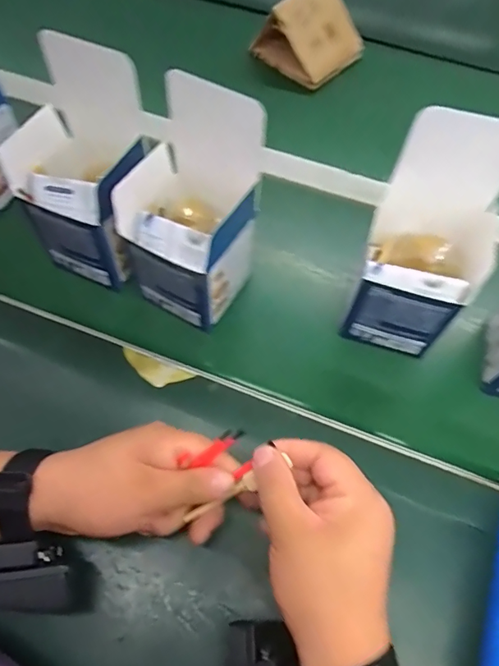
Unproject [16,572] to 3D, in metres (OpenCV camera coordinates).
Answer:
(-0.144, 0.147, 0.280)

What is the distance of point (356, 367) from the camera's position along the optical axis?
474 mm

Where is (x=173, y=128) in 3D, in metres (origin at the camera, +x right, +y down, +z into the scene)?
(-0.061, -0.165, 0.384)

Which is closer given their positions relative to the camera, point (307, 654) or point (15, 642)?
point (307, 654)

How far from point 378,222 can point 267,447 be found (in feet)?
0.702

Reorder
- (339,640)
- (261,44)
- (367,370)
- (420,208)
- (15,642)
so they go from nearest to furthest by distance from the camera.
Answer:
(339,640), (15,642), (420,208), (367,370), (261,44)

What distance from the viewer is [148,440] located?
1.031 ft

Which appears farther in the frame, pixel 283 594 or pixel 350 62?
pixel 350 62

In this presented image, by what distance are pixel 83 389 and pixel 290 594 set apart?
0.277m

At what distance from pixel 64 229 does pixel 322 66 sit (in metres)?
0.417

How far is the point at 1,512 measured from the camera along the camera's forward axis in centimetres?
28.8

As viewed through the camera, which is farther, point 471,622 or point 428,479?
point 428,479

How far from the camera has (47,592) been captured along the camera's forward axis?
0.931 feet

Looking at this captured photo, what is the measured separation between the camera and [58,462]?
12.09 inches

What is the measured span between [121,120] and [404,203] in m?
0.253

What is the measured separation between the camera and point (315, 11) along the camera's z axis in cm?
62.0

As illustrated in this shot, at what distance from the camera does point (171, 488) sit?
303 millimetres

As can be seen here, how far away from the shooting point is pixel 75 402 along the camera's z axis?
44.7 cm

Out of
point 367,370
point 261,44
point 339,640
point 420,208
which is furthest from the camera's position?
point 261,44

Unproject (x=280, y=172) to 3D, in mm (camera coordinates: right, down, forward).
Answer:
(30, -158, 470)

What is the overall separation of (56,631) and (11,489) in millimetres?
113

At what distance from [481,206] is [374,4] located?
669 mm

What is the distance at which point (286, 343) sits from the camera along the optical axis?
1.554ft
